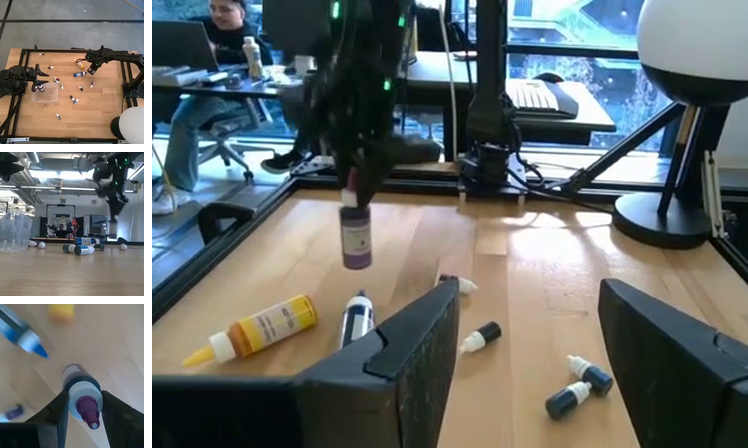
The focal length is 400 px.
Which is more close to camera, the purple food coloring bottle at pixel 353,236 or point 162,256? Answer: the purple food coloring bottle at pixel 353,236
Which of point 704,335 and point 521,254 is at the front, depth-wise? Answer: point 704,335
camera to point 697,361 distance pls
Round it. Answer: 0.06 m
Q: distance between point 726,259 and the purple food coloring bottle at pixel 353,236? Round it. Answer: 0.55 m
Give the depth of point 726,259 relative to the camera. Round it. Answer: 0.58 m
